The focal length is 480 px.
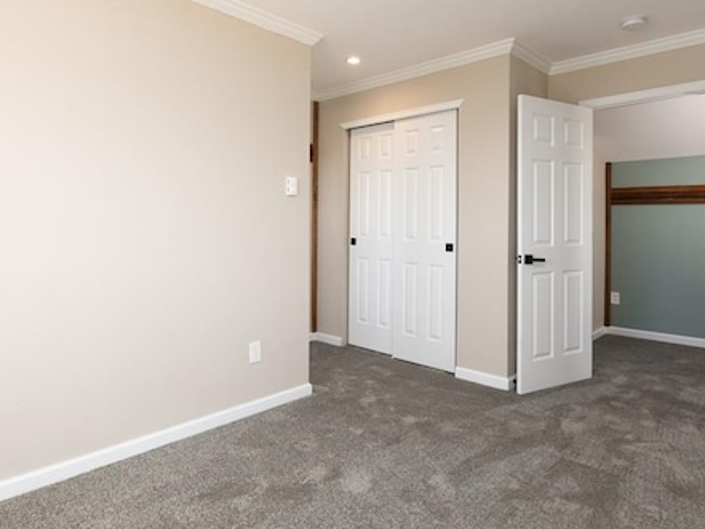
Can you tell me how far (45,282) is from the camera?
2102 millimetres

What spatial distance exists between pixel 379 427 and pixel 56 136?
2.22 meters

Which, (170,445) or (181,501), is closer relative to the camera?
(181,501)

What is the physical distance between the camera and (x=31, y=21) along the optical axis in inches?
79.2

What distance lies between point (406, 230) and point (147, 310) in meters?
2.33

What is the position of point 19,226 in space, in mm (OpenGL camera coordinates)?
(-1421, 165, -2013)

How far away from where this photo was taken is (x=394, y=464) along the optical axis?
236 cm

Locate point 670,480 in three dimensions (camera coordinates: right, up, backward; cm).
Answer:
(143, -97, -224)

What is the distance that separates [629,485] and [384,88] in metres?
3.34

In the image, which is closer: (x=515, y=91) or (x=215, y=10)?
(x=215, y=10)

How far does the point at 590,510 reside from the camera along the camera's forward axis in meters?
1.99

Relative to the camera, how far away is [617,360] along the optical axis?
4298mm

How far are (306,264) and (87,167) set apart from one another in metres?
1.49

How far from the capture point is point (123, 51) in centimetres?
231

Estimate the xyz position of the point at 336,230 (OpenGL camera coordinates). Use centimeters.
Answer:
(-16, 33, -468)

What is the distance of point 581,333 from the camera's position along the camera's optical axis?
12.3 ft

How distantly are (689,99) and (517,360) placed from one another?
2781mm

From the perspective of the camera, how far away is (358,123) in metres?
4.37

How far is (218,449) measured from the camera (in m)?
2.49

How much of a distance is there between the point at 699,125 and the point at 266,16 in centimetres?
416

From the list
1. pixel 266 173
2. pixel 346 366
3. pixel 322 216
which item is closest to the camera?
pixel 266 173

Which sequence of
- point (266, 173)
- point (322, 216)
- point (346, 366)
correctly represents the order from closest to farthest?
point (266, 173), point (346, 366), point (322, 216)

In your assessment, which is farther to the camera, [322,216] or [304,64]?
[322,216]
